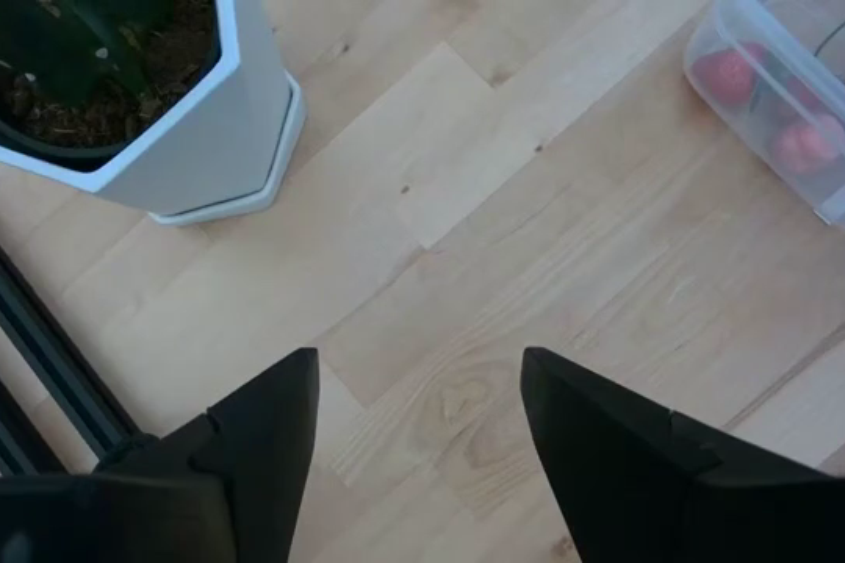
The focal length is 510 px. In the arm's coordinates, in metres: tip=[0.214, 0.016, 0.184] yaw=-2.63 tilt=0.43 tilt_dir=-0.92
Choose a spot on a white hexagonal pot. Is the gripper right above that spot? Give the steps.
White hexagonal pot: at (197, 171)
Where the gripper would land: (417, 343)
Error right in the picture ~ -0.102 m
Error up in the picture ~ 0.084 m
Picture right, in the arm's axes = (cos(yaw), sin(yaw)) = (cos(-2.63), sin(-2.63)) = (-0.872, -0.490)
Picture up, in the arm's axes = (-sin(yaw), cos(yaw)) = (0.490, -0.872)
Move = error right * picture right + error up * picture up = -0.102 * (-0.872, -0.490) + 0.084 * (0.490, -0.872) = (0.130, -0.023) m
Goal = tip + move = (0.214, 0.016) + (0.130, -0.023) = (0.344, -0.007) m
Distance to move = sqrt(0.130**2 + (-0.023)**2) = 0.132 m
Lined up (within 0.02 m)? 0.132 >= 0.02, so no
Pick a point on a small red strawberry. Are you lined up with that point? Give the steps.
Small red strawberry: at (723, 71)
Where the gripper would land: (417, 343)
Error right in the picture ~ 0.161 m
Error up in the picture ~ 0.142 m
Picture right, in the arm's axes = (cos(yaw), sin(yaw)) = (cos(-2.63), sin(-2.63)) = (-0.872, -0.490)
Picture up, in the arm's axes = (-sin(yaw), cos(yaw)) = (0.490, -0.872)
Move = error right * picture right + error up * picture up = 0.161 * (-0.872, -0.490) + 0.142 * (0.490, -0.872) = (-0.071, -0.203) m
Goal = tip + move = (0.214, 0.016) + (-0.071, -0.203) = (0.143, -0.187) m
Distance to move = sqrt((-0.071)**2 + (-0.203)**2) = 0.215 m
Lined up (within 0.02 m)? 0.215 >= 0.02, so no
